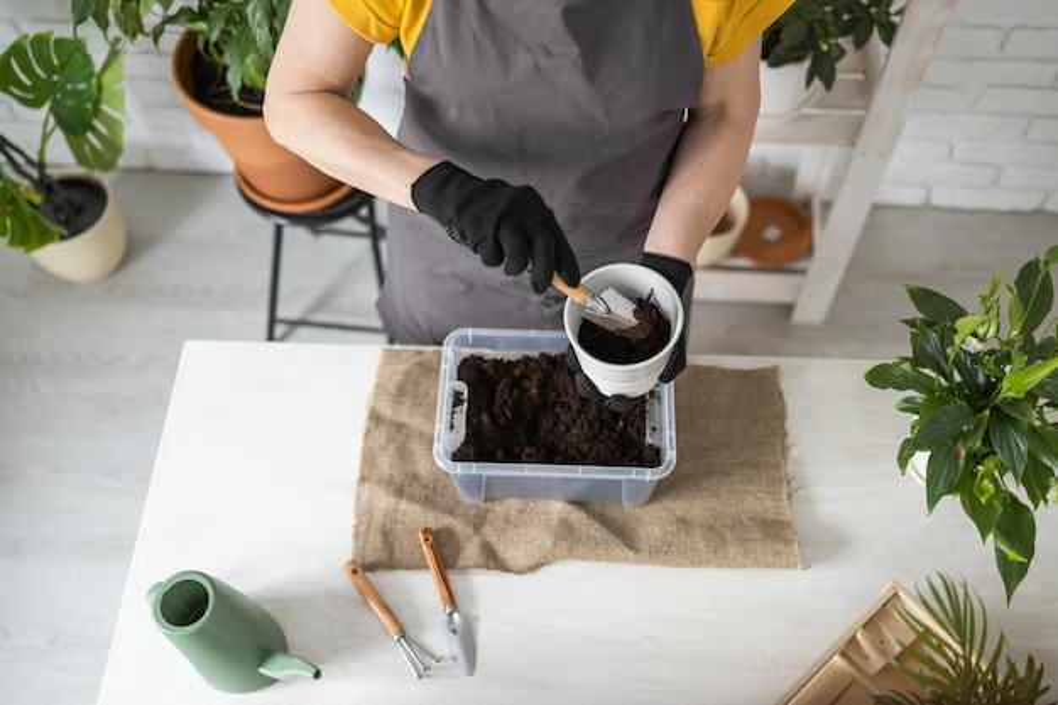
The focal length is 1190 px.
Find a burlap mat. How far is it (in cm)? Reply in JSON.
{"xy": [536, 535], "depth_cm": 160.0}
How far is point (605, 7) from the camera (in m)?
1.465
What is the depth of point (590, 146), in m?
1.593
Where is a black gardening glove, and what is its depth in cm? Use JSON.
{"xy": [497, 224], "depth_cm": 146.8}
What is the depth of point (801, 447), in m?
1.691
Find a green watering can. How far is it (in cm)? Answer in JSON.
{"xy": [223, 633], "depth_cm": 139.0}
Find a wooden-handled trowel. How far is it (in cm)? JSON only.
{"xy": [452, 612], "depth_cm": 154.2}
